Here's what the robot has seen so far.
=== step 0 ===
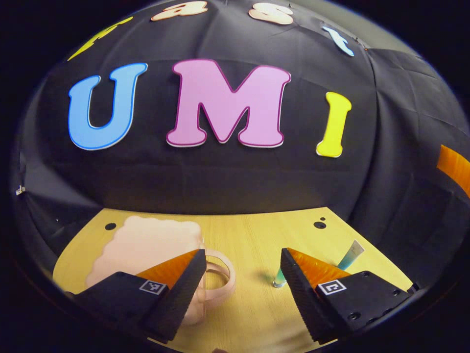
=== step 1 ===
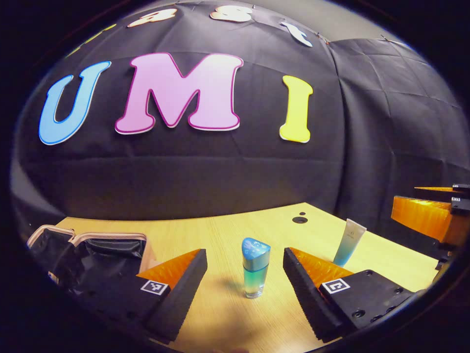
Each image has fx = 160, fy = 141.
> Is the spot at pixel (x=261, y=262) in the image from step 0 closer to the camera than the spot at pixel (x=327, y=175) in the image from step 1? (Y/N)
Y
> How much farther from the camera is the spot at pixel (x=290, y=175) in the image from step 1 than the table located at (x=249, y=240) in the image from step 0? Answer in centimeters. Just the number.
10
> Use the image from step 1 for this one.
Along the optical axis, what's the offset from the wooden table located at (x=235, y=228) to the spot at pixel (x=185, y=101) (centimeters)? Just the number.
-9
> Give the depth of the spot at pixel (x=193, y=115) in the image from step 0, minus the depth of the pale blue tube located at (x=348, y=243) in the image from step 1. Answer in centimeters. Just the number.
17
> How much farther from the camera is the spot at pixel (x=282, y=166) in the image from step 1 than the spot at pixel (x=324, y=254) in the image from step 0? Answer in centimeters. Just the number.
16
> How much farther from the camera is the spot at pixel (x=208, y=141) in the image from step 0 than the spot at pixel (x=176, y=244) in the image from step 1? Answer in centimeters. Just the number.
8
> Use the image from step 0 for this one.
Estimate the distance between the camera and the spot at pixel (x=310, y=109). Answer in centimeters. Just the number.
43
